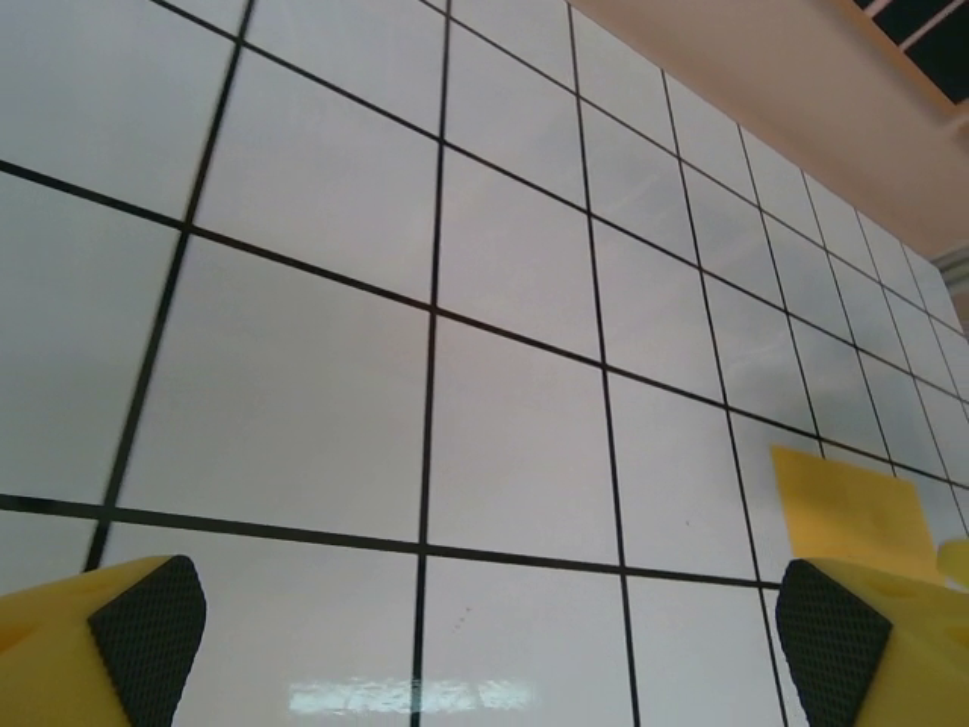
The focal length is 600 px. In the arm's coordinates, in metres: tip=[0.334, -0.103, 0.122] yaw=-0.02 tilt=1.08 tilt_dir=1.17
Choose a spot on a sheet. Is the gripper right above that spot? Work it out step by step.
Sheet: pixel (848, 508)
Spot straight below the gripper: (270, 632)
Error right in the image ≈ 0.363 m
Error up in the image ≈ 0.091 m
Image right, in the arm's axes = (cos(yaw), sin(yaw)) = (cos(-0.02), sin(-0.02)) = (1.000, -0.020)
Image up, in the arm's axes = (-sin(yaw), cos(yaw)) = (0.020, 1.000)
Move = error right × image right + error up × image up = 0.363 × (1.000, -0.020) + 0.091 × (0.020, 1.000) = (0.365, 0.084) m
New position = tip + move = (0.334, -0.103) + (0.365, 0.084) = (0.699, -0.019) m
Distance to move = √(0.365² + 0.084²) = 0.375 m
Lined up (within 0.02 m)? 0.375 ≥ 0.02, so no
